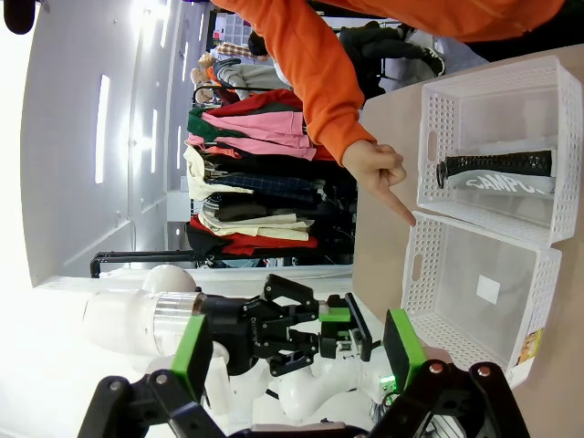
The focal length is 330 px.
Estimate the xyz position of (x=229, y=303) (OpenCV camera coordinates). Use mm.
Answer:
(-78, 92, 377)

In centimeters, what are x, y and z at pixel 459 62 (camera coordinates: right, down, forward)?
(90.0, -89.5, 151.4)

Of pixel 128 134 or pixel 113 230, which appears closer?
pixel 113 230

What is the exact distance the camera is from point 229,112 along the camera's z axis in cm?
178.7

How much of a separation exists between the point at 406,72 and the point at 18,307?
10.049 ft

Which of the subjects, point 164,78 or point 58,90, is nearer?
point 58,90

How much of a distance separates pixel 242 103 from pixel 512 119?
1626 mm

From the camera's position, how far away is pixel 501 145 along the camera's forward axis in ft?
1.381

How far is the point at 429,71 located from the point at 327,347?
1.930 m

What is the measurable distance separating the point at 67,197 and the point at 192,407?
2.829 meters

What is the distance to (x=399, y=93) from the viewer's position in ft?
2.355

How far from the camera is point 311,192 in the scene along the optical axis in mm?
2012

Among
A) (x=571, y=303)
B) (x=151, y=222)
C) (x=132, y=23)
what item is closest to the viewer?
(x=571, y=303)

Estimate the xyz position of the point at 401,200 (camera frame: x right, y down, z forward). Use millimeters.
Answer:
(245, -58, 737)

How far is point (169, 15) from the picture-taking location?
4.409 meters

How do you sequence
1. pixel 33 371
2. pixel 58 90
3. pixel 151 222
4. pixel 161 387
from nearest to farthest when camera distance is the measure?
1. pixel 161 387
2. pixel 33 371
3. pixel 58 90
4. pixel 151 222

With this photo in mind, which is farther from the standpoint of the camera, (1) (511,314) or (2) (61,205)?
(2) (61,205)

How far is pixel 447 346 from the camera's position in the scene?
1.587ft

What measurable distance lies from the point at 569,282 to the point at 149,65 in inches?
201.36

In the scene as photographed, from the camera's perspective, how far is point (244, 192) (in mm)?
1928

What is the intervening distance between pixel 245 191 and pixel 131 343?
1.573 meters

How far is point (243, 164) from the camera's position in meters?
1.878

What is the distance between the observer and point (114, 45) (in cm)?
285.2
